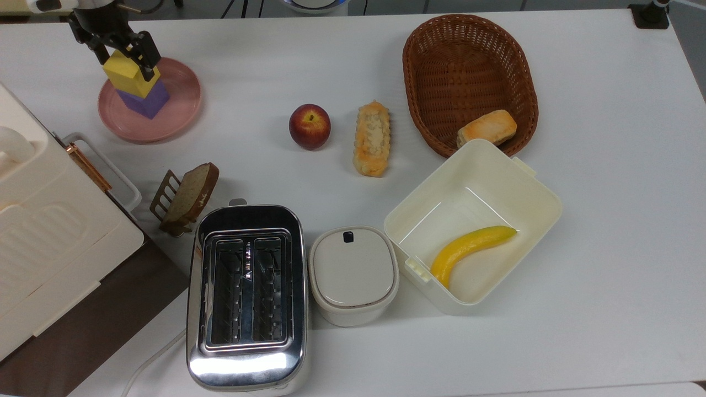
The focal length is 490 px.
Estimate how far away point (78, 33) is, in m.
0.826
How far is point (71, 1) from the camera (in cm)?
70.0
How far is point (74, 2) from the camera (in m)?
0.701
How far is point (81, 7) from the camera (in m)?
0.733
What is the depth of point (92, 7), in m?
0.735
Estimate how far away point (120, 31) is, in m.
0.778
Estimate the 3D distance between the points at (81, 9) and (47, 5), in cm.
4.7
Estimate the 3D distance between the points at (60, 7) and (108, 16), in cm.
6.4
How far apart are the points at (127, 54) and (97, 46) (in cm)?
8.7
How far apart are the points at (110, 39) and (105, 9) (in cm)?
6.9
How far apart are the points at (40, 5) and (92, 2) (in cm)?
6.8
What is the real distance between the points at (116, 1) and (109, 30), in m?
0.045
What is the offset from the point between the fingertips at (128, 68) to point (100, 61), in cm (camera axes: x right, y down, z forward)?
-4.6, -1.1, -0.8
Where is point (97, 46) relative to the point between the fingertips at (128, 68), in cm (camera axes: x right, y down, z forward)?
-3.9, -3.2, -2.9
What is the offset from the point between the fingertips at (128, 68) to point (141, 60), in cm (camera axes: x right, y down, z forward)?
4.8, 0.1, -5.6
